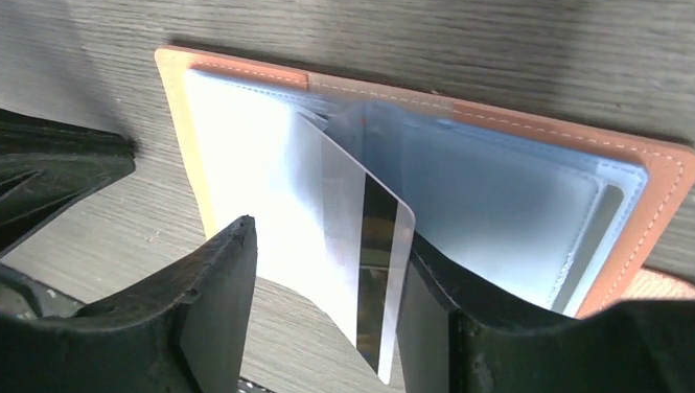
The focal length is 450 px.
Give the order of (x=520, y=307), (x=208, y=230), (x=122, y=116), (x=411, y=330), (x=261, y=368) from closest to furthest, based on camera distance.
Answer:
1. (x=520, y=307)
2. (x=411, y=330)
3. (x=122, y=116)
4. (x=208, y=230)
5. (x=261, y=368)

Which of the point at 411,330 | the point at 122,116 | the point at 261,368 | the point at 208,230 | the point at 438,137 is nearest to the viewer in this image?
the point at 411,330

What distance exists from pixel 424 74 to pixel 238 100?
0.06 metres

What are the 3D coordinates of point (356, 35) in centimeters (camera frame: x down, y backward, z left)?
(-4.5, -12.5, -0.3)

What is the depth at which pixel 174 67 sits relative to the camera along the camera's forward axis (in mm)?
157

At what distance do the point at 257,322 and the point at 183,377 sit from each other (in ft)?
0.60

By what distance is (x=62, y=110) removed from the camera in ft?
0.67

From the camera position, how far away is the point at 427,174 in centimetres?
13.7

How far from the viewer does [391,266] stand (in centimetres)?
13.1

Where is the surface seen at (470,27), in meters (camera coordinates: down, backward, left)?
(-0.042, -0.112, -0.031)

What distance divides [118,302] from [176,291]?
0.034 ft

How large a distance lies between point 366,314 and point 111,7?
0.14m

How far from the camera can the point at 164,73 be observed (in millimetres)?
161

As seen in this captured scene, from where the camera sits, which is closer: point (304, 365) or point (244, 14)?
point (244, 14)

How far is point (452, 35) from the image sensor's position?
115 mm

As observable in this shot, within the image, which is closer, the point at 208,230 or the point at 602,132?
the point at 602,132

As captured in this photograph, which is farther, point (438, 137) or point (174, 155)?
point (174, 155)

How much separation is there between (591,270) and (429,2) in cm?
8.7

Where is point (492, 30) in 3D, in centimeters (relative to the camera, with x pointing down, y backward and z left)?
(-4.1, -11.0, -3.5)

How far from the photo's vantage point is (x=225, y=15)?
13.8cm

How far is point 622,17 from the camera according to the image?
0.322 feet

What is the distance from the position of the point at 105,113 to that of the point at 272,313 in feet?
0.42

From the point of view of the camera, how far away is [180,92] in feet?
0.54
